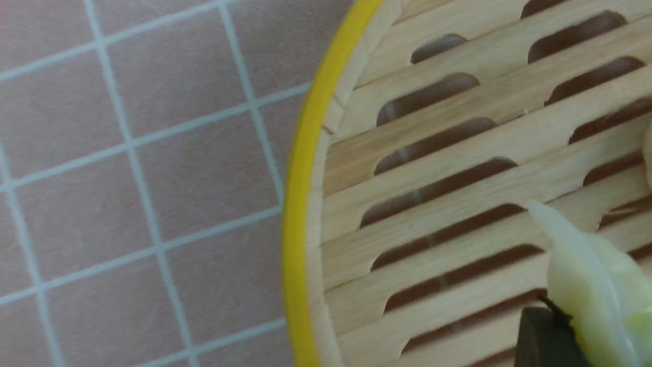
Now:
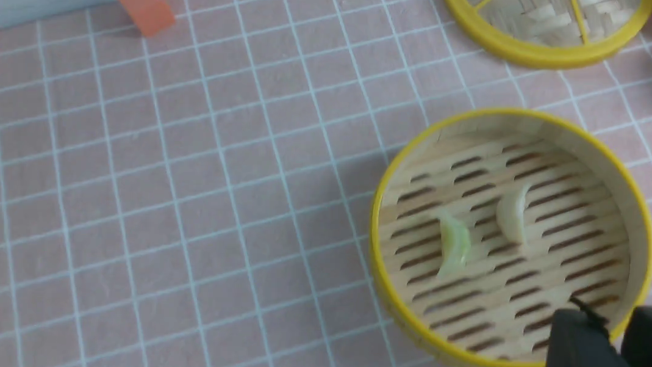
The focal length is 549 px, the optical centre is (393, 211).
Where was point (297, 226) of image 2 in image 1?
[143, 179]
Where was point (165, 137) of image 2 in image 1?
out of view
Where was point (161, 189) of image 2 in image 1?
out of view
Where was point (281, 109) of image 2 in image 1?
out of view
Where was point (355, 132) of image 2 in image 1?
out of view
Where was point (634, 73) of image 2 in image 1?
out of view
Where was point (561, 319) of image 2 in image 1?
on the gripper
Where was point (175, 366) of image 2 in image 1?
out of view
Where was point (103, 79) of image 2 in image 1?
out of view
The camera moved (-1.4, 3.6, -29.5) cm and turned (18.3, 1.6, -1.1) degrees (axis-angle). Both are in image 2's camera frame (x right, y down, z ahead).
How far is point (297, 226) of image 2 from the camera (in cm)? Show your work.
Same point in image 1: (143, 179)
Lens distortion: small
With the camera's turn undone = (143, 179) rotated by (-18.3, -1.6, 1.1) degrees = (115, 353)
Parallax in x = 115 - 297 = -182 px
Pixels from centre = 115 - 393 = -278 px
Depth = (focal length * move right - pixels from centre * move ahead) / parallax = (549 * (-1.4) - (-278) * (-29.5)) / (-182) = (-768.6 - 8201) / (-182) = -8969.6 / (-182) = 49.3 cm
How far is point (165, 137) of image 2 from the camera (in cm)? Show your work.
Same point in image 1: out of view, so can't triangulate
Depth ~ 52.0 cm
